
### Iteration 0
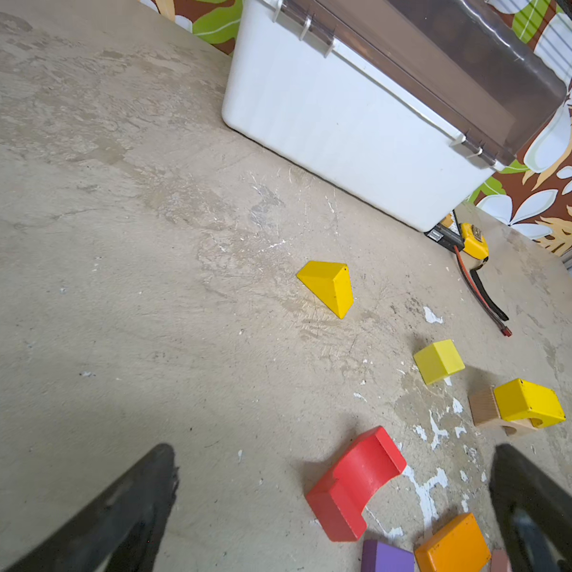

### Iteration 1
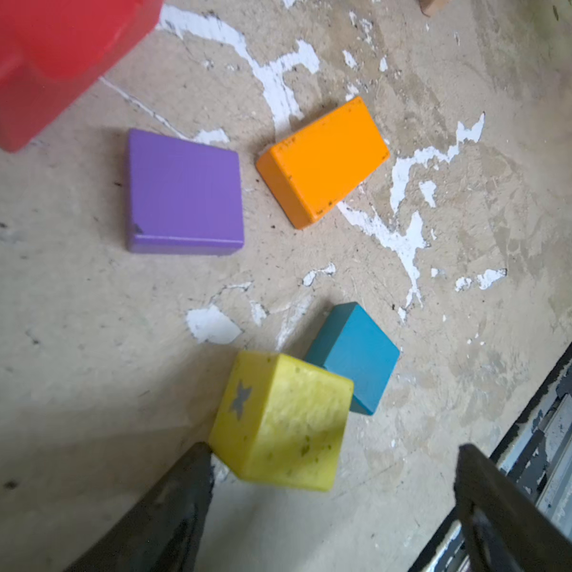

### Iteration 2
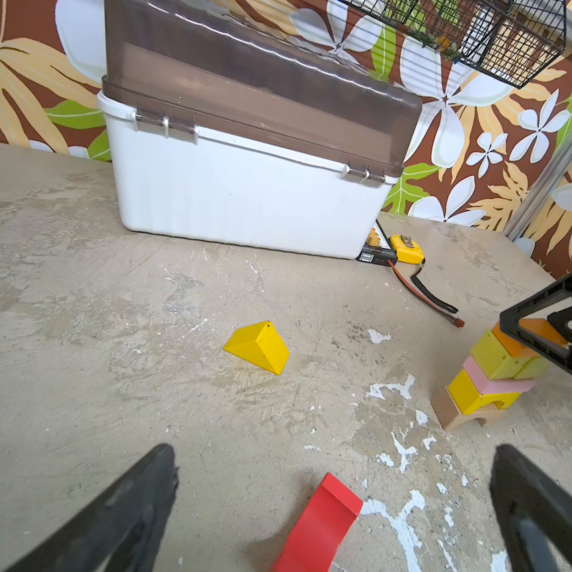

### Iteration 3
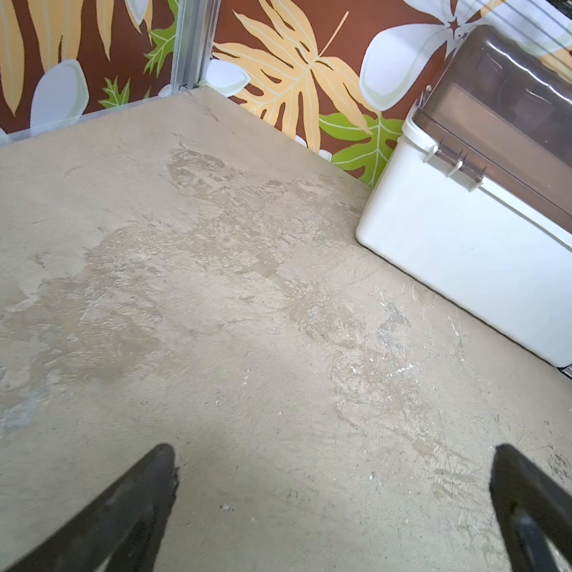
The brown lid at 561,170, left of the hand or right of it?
Going by the photo, right.
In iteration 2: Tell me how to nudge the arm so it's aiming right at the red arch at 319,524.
The move is 0.7 cm left and 13.7 cm down.
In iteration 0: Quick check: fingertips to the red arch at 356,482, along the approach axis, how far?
7.4 cm.
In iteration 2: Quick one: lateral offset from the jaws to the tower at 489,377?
I'd say 13.6 cm right.
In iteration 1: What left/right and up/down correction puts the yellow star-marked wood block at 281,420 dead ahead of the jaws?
Move 1.3 cm left and 1.8 cm up to align with the yellow star-marked wood block at 281,420.
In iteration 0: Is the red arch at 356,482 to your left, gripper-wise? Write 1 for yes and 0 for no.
0
